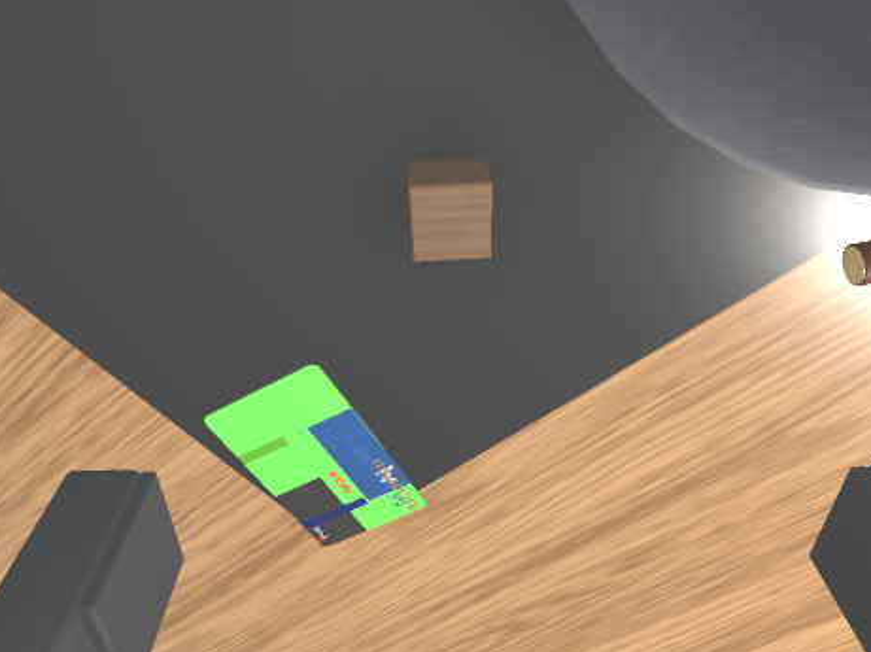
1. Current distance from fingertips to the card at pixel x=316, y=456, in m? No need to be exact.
0.18 m.
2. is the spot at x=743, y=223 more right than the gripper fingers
Yep.
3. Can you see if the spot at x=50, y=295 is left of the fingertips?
Yep.
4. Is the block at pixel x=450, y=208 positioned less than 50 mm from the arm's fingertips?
Nope.
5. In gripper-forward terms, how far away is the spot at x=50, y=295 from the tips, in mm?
132 mm.
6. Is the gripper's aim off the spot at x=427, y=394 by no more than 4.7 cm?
Nope.
